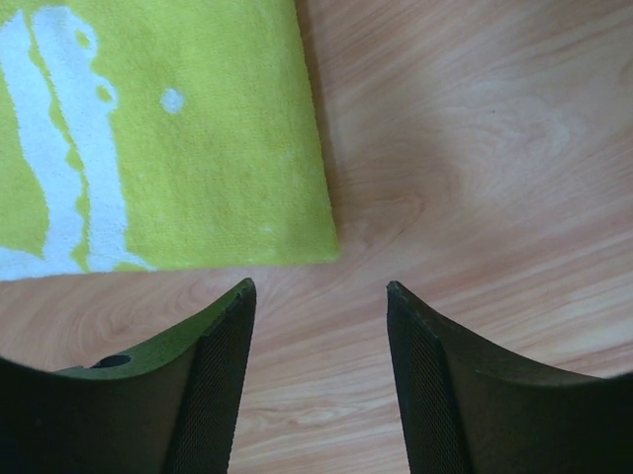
(1) Measure the sideways offset of the towel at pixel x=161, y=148 from the jaws. (in inches) Digits only. Use signs: + is right.
Solution: -2.7
(2) Tell me the distance from the viewpoint to the towel. (in inches) Digits only.
Solution: 6.4
